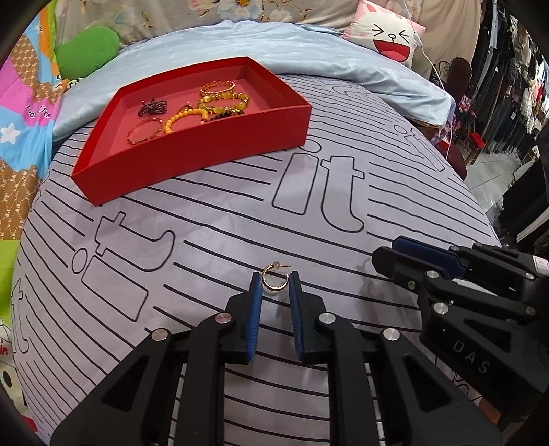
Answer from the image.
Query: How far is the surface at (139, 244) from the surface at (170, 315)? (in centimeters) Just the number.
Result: 6.6
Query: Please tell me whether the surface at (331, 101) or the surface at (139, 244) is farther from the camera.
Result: surface at (331, 101)
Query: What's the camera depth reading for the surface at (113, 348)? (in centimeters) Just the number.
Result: 10.2
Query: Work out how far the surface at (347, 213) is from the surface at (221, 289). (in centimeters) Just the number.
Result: 11.9
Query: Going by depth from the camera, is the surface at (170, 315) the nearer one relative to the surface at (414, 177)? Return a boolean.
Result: True
